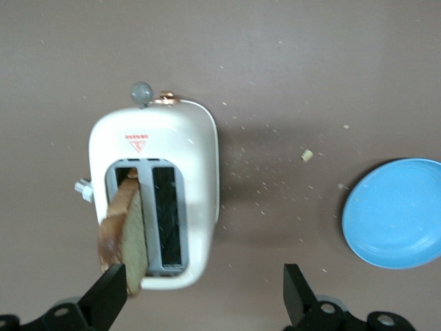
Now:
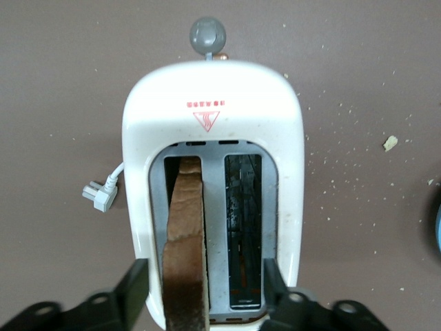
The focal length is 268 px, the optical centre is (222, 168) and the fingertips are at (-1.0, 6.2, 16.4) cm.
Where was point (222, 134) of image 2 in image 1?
[148, 155]
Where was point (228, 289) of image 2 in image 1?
[160, 253]
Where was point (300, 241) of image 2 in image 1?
[207, 225]
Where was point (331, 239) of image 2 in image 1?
[265, 229]
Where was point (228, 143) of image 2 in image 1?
[153, 160]
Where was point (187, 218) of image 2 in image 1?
[119, 204]
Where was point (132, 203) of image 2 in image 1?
[96, 196]
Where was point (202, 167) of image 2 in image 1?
[139, 174]
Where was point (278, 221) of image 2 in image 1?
[186, 209]
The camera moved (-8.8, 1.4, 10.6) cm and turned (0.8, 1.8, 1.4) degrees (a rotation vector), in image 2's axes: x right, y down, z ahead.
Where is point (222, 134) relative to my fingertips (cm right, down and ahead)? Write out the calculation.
Same point in image 1: (148, 155)
Lens distortion: small
Corrected for the turn = (148, 155) rotated by (-0.8, -1.8, -1.4) degrees = (139, 161)
Shift in x = 139 - 222 = -83 px
Pixels from centre = 139 - 222 = -83 px
Depth = (focal length × move right - pixels from centre × move ahead) / shift = (268 × (-8.8) - (-83) × 10.6) / (-83) = (-2358.4 - (-879.8)) / (-83) = -1478.6 / (-83) = 17.8 cm
Right of the camera = (x - centre x) × depth / focal length = (222 - 222) × 17.8 / 268 = 0.0 cm
Down from the camera = (y - centre y) × depth / focal length = (134 - 168) × 17.8 / 268 = -2.3 cm
Offset = (right, down, depth) - fingertips = (0.0, -2.3, 17.8) - (-1.0, 6.2, 16.4) = (1.0, -8.5, 1.4) cm
Between the fingers? no
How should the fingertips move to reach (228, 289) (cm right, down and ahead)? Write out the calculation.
Same point in image 1: (160, 253)
Lens distortion: small
Corrected for the turn = (160, 253) rotated by (-0.8, -1.8, -1.4) degrees = (153, 259)
Shift in x = 153 - 228 = -75 px
Pixels from centre = 153 - 222 = -69 px
Depth = (focal length × move right - pixels from centre × move ahead) / shift = (268 × (-8.8) - (-69) × 10.6) / (-75) = (-2358.4 - (-731.4)) / (-75) = -1627 / (-75) = 21.7 cm
Right of the camera = (x - centre x) × depth / focal length = (228 - 222) × 21.7 / 268 = 0.5 cm
Down from the camera = (y - centre y) × depth / focal length = (289 - 168) × 21.7 / 268 = 9.8 cm
Offset = (right, down, depth) - fingertips = (0.5, 9.8, 21.7) - (-1.0, 6.2, 16.4) = (1.5, 3.6, 5.3) cm
Between the fingers? no
